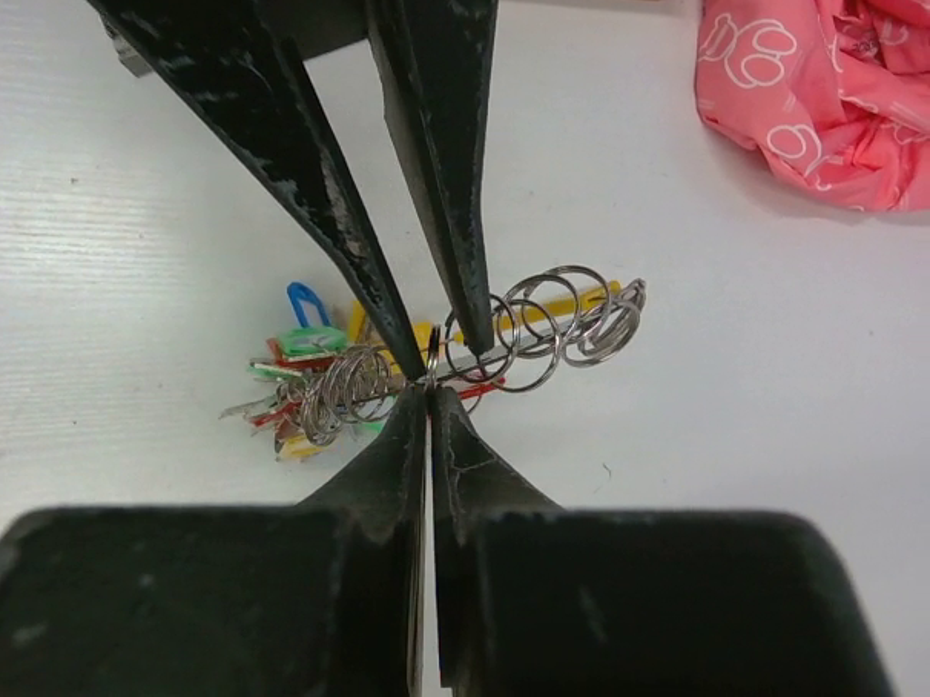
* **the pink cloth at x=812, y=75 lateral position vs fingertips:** Right: 23.9 cm
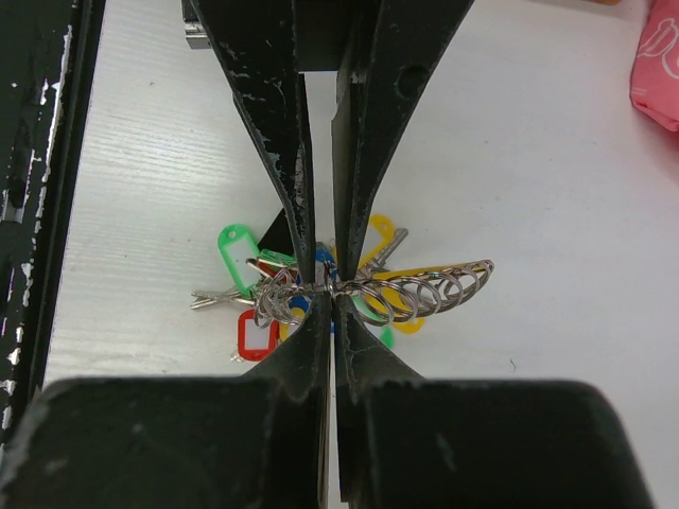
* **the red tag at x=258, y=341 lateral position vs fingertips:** Left: 4.9 cm
